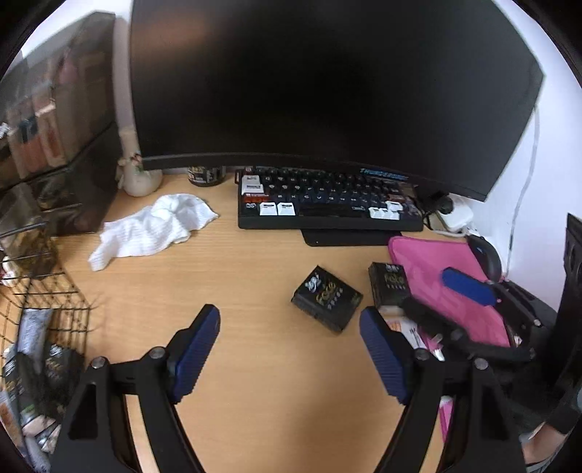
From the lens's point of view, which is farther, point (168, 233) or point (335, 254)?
point (335, 254)

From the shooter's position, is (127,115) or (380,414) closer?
(380,414)

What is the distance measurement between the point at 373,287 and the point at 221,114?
0.788ft

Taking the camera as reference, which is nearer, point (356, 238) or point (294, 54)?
point (294, 54)

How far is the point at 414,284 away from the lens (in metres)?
0.263

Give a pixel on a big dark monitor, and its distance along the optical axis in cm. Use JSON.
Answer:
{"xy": [327, 84], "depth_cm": 15.6}

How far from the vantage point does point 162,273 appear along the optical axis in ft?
0.724

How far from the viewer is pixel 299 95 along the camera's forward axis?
16.3 cm

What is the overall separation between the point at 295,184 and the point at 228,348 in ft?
0.776

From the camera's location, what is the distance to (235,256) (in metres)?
0.254

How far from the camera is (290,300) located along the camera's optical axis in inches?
9.00

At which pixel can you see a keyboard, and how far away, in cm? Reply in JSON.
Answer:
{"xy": [327, 204], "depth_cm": 30.6}

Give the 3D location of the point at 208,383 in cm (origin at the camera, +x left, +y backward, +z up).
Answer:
(7.0, -15.9, -11.9)

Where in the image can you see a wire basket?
[44, 320]

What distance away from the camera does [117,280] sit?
20.1 cm

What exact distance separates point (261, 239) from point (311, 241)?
0.064 metres

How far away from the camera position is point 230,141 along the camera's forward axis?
0.617ft

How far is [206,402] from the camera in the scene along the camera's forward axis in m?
0.146

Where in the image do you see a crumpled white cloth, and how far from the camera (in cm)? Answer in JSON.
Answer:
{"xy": [153, 229], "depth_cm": 22.8}

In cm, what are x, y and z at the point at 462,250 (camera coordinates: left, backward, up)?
(-33.4, -33.6, -0.7)

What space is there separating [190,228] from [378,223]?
0.262 m
